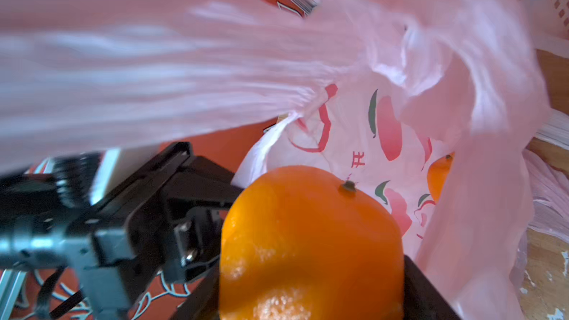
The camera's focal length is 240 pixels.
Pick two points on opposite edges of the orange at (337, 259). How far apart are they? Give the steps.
Real size ≈ 5.9 cm
Opposite edges: (221, 259), (403, 259)
Size in the image = 403 - 221 = 182 px
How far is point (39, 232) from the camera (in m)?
0.135
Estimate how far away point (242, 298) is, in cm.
7.0
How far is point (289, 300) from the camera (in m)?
0.068
